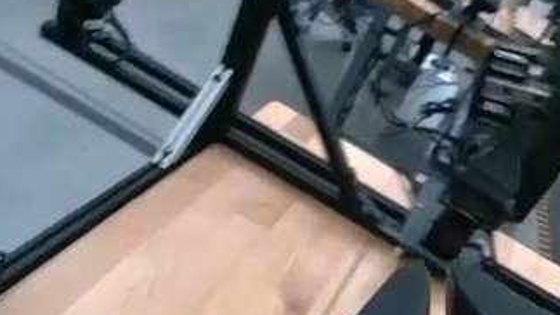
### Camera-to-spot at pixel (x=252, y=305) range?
60.2 centimeters.

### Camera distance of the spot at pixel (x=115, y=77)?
86.3 centimeters.

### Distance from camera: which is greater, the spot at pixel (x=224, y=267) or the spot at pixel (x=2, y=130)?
The spot at pixel (x=2, y=130).

